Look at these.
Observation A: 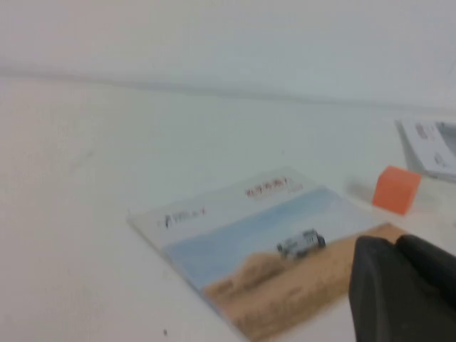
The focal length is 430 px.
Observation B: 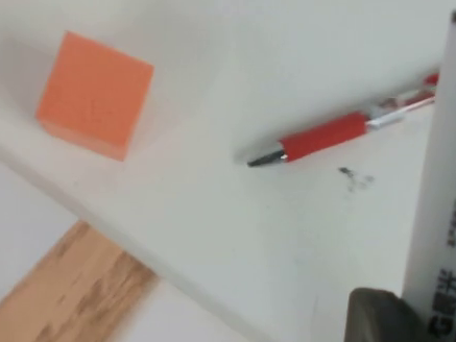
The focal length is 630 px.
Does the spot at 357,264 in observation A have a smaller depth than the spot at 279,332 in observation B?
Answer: yes
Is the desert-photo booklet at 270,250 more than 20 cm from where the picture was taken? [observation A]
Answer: yes
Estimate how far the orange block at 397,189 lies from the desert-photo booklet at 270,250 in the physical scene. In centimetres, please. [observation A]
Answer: 16.3
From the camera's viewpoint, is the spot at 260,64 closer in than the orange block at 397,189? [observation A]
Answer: no
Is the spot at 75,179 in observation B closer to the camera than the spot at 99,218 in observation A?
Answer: yes
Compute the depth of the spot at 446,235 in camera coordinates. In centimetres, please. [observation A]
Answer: 42.9
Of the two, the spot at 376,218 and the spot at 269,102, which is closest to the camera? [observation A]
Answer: spot at 376,218
